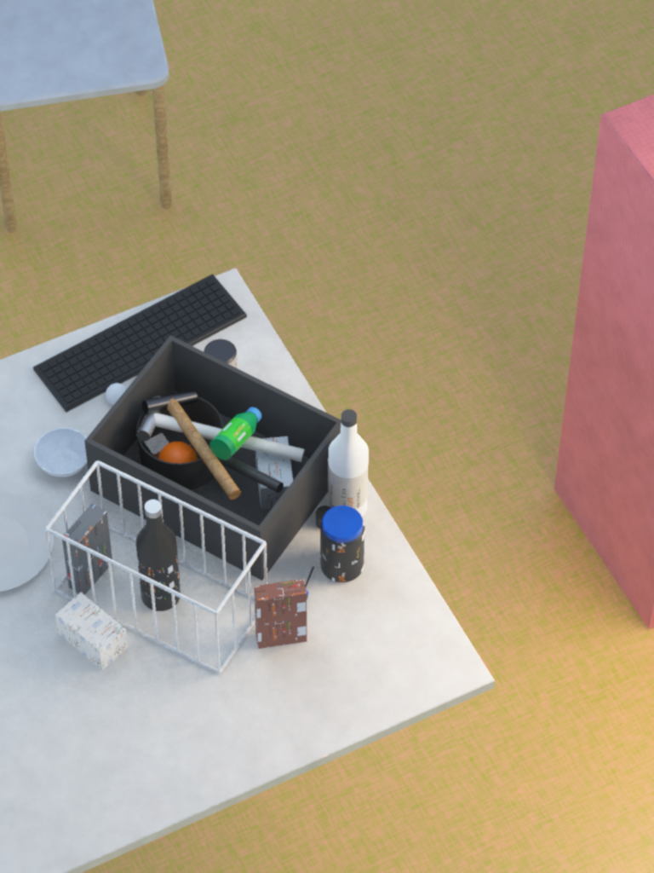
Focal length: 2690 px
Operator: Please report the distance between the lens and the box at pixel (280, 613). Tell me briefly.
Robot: Maybe 499 cm.
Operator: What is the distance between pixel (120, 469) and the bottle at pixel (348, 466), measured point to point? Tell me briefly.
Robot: About 44 cm apart.
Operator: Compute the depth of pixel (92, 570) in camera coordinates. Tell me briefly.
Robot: Looks like 512 cm.
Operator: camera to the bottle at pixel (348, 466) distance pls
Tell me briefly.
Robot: Depth: 510 cm.
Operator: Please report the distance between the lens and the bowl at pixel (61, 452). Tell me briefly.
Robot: That's 534 cm.
